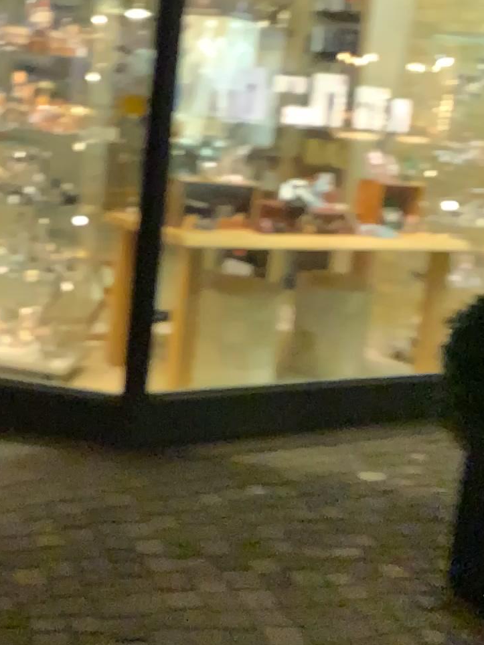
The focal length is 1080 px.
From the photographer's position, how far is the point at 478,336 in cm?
291

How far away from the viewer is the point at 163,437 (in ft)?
13.3

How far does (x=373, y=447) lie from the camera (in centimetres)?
430

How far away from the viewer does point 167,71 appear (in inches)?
148

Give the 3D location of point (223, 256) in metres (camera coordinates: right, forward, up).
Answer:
(-0.09, 4.82, 0.30)

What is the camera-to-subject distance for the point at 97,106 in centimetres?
482

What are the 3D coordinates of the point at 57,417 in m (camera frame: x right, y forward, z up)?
(-0.69, 4.03, -0.36)

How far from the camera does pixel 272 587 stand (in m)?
3.05

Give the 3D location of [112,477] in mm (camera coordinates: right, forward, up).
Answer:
(-439, 3661, -523)

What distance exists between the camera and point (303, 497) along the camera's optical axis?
3.71m

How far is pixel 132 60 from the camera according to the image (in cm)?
485

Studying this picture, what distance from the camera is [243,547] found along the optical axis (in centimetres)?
327
